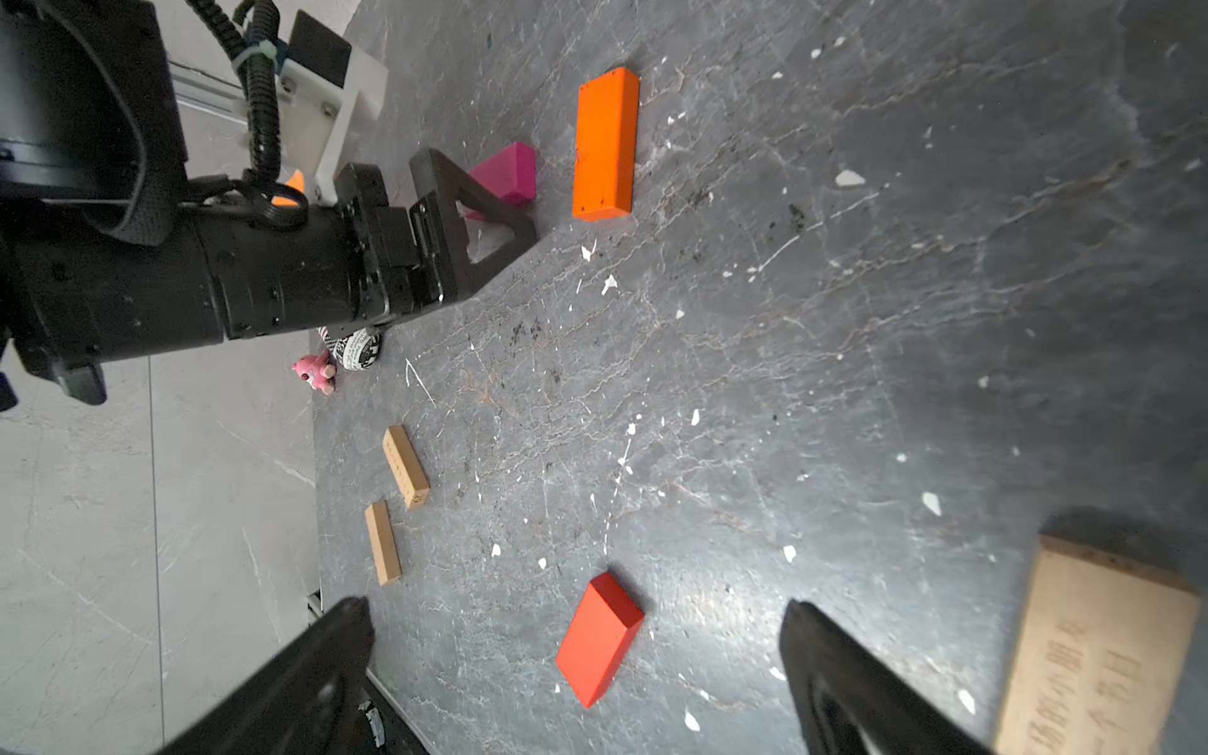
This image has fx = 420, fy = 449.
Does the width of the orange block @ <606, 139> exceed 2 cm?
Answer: yes
